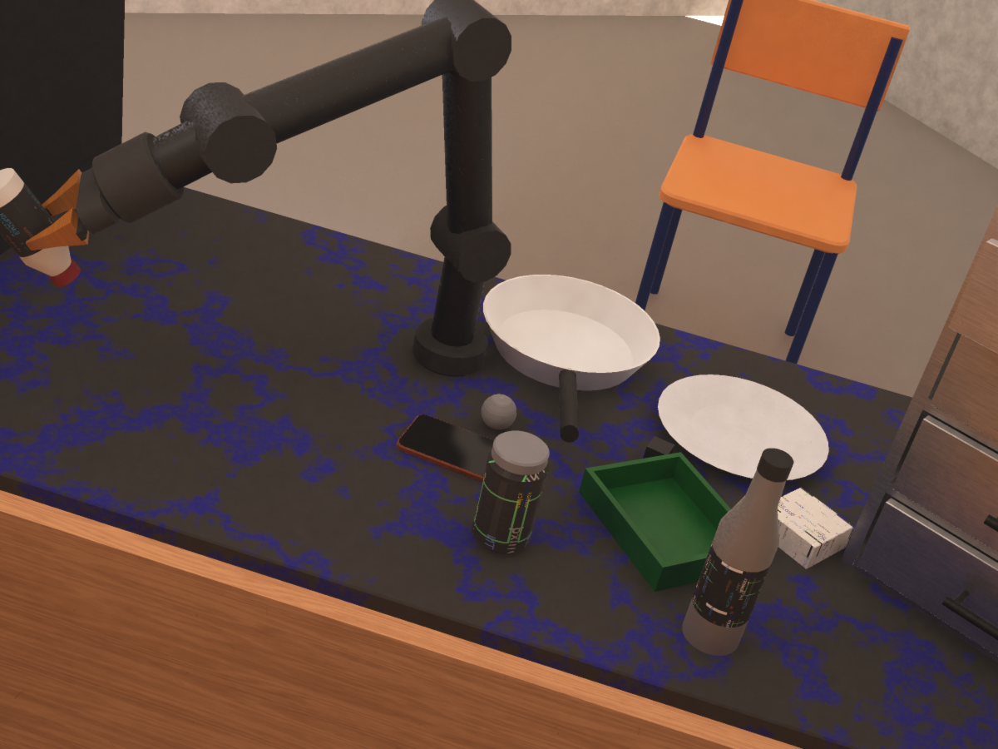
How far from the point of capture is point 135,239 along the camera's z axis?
1754mm

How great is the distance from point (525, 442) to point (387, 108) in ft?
9.942

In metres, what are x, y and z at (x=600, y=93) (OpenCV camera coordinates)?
(0.370, -1.020, 4.646)

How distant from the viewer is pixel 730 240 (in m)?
3.821

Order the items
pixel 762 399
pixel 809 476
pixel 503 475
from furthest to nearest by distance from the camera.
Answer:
pixel 762 399
pixel 809 476
pixel 503 475

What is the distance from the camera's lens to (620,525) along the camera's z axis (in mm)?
1396

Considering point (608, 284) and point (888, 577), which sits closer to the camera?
point (888, 577)

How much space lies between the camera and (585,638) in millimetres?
1275

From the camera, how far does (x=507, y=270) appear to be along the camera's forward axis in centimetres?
341.6

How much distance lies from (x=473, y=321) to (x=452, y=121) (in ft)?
0.914

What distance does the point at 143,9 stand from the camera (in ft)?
14.668

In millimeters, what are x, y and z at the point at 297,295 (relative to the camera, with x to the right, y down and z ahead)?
(-270, -105, 1710)

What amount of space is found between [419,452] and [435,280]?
0.414 meters

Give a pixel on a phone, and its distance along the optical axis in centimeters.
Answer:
[447, 446], 148.1 centimeters

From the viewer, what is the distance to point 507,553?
1.359 metres

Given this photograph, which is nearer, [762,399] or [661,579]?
[661,579]

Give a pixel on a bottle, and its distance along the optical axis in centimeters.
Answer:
[27, 225], 124.4 centimeters

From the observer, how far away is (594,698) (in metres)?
0.890

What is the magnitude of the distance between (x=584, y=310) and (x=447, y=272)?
297 millimetres
